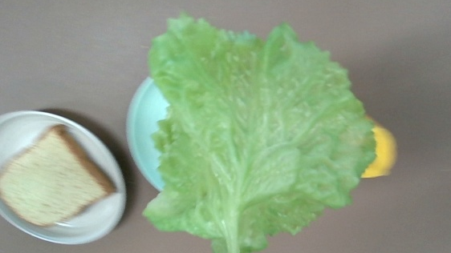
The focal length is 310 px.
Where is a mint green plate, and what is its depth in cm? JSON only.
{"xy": [144, 130], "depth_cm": 39.3}
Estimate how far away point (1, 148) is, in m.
0.414
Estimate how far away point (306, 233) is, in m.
0.465
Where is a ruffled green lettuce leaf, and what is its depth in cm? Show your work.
Location: (257, 146)
Edges: (158, 229), (314, 46)
Size in the image = √((314 - 158)² + (229 - 46)²) = 240 px
Physical size ≈ 13.6 cm
Distance = focal length × physical size / size in the image = 310 × 13.6 / 240 = 17.6 cm
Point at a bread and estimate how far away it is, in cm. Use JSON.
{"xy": [49, 176], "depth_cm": 40.7}
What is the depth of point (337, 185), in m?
0.172
